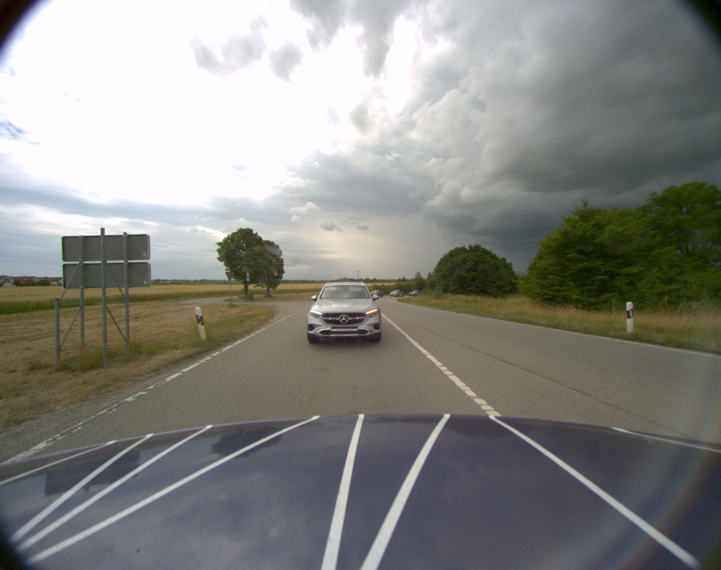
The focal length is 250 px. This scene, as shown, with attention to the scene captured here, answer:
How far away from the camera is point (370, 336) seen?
20.2ft

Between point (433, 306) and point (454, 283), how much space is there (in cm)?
1133

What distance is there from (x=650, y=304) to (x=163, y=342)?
1957 centimetres

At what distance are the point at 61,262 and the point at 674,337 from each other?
16802mm

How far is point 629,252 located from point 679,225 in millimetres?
5235

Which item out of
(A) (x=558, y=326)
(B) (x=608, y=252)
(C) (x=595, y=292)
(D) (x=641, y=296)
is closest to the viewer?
(A) (x=558, y=326)

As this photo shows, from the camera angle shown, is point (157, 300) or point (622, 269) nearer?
point (622, 269)

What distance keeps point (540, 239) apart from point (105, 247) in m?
22.4

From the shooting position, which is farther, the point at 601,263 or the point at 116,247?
the point at 601,263

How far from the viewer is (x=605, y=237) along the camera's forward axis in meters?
13.2

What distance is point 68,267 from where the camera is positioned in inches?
232

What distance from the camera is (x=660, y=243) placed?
52.2 feet

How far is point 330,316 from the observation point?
19.3ft

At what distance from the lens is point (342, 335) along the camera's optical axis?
5888 mm

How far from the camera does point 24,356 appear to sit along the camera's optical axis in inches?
269

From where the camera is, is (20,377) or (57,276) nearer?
(20,377)

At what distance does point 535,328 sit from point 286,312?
43.2 feet

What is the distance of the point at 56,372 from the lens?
16.8 ft

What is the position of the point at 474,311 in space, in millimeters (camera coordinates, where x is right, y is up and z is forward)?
(7162, -1516, 16164)

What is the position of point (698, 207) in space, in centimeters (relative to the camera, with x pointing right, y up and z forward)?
(2269, 543, 1708)

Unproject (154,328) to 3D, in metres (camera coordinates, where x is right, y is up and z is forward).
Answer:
(-8.83, -1.73, 10.79)

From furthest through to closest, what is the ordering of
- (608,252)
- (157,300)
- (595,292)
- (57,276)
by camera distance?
(157,300) → (595,292) → (608,252) → (57,276)

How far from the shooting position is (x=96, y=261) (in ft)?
17.3
